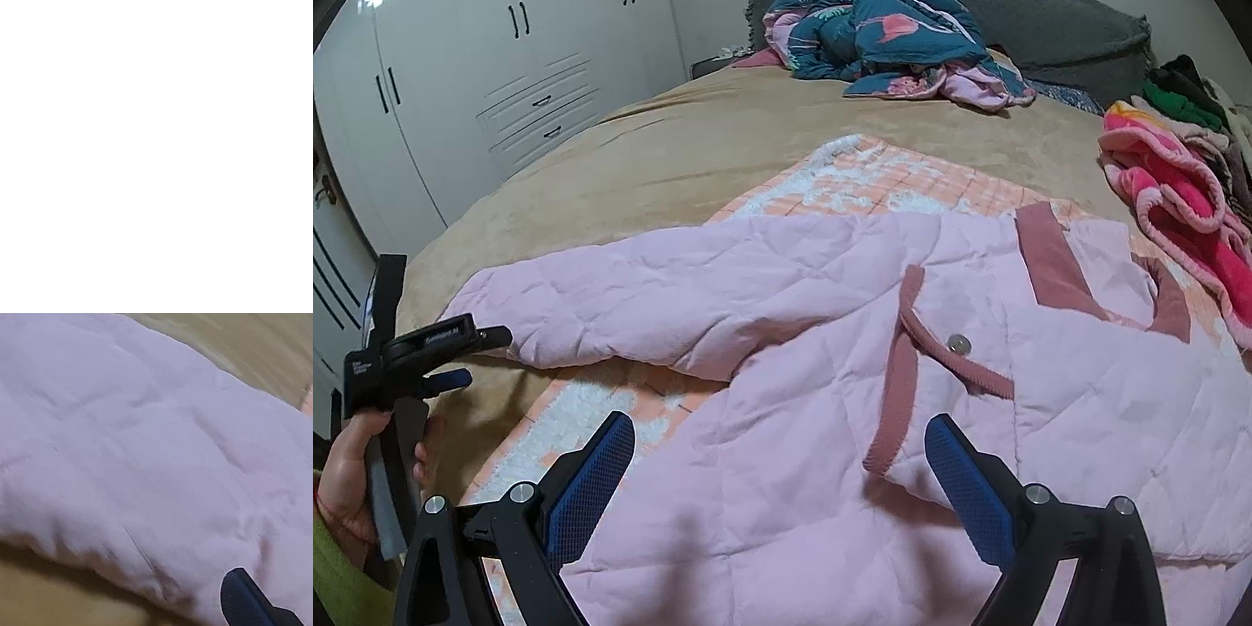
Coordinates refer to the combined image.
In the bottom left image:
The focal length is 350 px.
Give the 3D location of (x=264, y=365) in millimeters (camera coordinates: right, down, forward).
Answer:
(111, -102, 329)

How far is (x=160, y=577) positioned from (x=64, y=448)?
0.059m

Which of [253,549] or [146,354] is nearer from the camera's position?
[253,549]

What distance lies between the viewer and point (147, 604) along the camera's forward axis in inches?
5.55

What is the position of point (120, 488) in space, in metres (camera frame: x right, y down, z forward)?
(-0.013, 0.007, 0.125)

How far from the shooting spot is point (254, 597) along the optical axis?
0.095 m

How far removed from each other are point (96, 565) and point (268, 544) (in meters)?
0.081

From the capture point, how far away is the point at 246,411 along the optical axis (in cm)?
20.0

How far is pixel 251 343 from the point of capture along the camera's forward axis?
33.9cm

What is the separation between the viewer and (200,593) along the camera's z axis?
0.132m

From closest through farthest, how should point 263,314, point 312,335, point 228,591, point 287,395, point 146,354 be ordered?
point 228,591, point 146,354, point 287,395, point 263,314, point 312,335

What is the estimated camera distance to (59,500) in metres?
0.112

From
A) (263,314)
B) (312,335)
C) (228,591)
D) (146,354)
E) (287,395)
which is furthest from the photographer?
(312,335)

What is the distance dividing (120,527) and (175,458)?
0.044 meters

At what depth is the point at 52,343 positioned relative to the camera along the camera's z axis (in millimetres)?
145

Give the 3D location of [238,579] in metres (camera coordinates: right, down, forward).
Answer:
(0.028, 0.035, 0.107)

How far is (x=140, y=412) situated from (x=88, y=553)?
2.56 inches

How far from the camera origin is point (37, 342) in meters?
0.142

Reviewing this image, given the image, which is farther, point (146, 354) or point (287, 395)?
point (287, 395)

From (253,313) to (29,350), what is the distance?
0.356 meters

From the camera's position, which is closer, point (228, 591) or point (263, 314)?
point (228, 591)

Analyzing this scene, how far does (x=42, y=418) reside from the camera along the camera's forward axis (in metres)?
0.124

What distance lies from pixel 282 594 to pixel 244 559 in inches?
1.10
